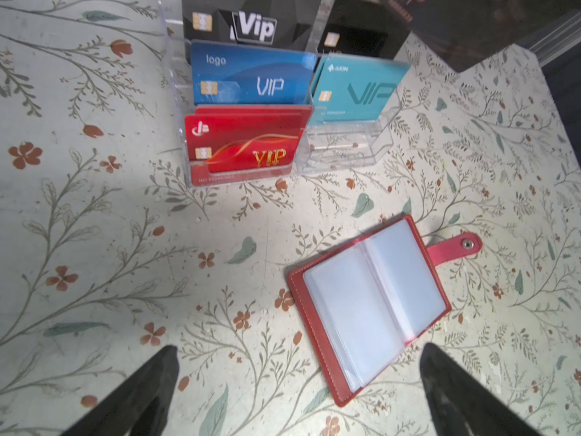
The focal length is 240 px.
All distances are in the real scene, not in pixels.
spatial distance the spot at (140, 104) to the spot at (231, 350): 0.190 m
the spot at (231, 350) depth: 0.177 m
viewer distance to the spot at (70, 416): 0.140 m
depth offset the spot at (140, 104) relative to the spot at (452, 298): -0.069 m
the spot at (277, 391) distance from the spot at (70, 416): 0.122 m
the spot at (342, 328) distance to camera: 0.201 m
